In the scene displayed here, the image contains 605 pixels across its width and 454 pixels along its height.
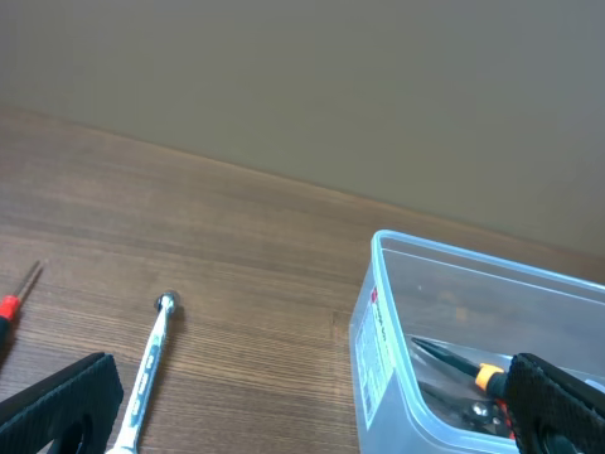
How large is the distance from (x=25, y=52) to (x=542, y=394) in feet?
2.186

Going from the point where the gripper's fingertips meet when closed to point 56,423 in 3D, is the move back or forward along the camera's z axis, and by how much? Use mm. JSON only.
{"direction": "back", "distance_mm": 20}

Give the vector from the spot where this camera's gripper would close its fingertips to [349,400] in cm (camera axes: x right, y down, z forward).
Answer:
(3.3, 9.5, 20.8)

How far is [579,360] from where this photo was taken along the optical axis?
388mm

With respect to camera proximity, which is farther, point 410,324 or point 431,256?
point 410,324

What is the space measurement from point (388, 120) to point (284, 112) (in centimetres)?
14.6

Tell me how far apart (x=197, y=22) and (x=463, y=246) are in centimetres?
46.7

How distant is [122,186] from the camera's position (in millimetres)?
476

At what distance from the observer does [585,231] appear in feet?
2.155

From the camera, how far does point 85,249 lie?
1.208 ft

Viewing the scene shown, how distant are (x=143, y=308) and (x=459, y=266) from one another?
265mm

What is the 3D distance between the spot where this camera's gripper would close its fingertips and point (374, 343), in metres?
0.190

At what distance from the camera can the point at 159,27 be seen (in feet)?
1.704

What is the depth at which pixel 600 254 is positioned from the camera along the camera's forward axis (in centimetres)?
67.9

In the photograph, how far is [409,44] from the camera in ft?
1.702

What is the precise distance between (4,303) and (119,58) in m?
0.372

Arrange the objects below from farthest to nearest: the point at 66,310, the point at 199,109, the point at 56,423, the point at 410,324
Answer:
the point at 199,109, the point at 410,324, the point at 66,310, the point at 56,423

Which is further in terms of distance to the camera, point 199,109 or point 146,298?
point 199,109

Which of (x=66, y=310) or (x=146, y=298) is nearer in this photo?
(x=66, y=310)

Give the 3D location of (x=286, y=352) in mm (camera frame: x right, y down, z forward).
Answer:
(-12, 101, 329)

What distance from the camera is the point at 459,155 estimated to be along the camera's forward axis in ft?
1.950

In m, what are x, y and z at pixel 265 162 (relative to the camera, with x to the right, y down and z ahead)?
(-0.054, -0.096, 0.606)

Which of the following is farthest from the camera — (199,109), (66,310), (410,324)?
(199,109)

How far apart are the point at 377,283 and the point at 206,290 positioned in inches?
6.40

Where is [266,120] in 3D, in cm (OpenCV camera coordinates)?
(-4.9, -14.9, 57.5)

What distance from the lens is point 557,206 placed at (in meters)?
0.633

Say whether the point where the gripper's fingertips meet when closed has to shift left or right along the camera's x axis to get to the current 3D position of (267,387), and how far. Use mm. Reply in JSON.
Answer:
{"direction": "left", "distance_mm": 27}
